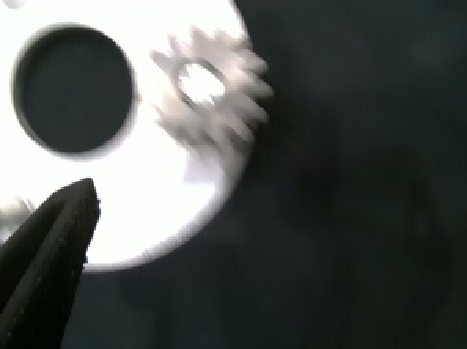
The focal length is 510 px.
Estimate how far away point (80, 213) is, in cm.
11.1
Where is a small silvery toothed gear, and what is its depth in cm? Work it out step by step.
Location: (209, 109)
Opposite edges: (210, 36), (214, 144)
Size in pixels = √((214 − 210)² + (144 − 36)²) = 108 px
True size ≈ 3.7 cm
Distance = focal length × true size ÷ size in pixels = 510 × 3.7 ÷ 108 = 17.5 cm
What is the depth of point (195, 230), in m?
0.204
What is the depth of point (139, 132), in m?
0.197
